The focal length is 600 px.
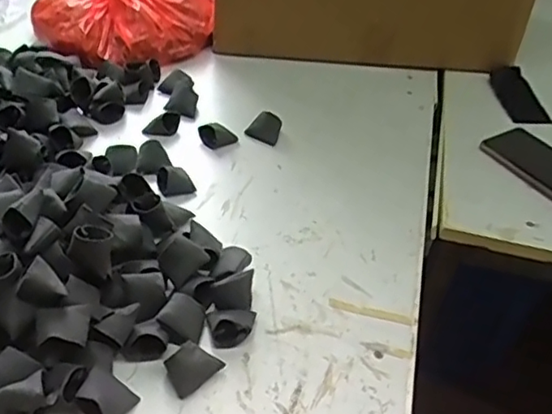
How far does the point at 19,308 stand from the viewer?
47.6cm

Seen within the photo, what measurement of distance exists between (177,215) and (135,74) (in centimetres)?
27.5

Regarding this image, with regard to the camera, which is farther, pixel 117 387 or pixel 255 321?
pixel 255 321

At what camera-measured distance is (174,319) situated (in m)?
0.512

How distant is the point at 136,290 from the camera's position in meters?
0.535

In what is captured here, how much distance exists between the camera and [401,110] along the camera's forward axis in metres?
0.864

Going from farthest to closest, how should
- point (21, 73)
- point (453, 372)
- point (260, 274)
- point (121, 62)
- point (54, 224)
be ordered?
point (453, 372) → point (121, 62) → point (21, 73) → point (260, 274) → point (54, 224)

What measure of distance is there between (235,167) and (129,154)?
0.126 meters

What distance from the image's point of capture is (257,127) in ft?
2.474

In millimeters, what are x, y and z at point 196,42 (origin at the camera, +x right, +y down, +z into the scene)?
(-117, -244, 892)

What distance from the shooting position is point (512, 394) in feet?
3.212

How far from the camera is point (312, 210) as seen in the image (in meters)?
0.668

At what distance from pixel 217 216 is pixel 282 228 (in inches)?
2.88

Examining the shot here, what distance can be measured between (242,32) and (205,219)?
0.903m

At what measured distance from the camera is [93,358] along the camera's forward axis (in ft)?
1.596

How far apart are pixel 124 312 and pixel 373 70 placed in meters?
0.541

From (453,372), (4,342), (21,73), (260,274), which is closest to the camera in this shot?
(4,342)

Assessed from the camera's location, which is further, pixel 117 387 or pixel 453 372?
pixel 453 372

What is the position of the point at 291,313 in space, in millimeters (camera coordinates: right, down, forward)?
(14, 99, 560)

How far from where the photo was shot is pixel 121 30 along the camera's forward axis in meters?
0.863

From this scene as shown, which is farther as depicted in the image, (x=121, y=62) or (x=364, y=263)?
(x=121, y=62)

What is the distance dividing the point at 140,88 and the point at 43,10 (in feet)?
0.745

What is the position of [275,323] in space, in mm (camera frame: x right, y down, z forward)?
(-1, 106, 550)
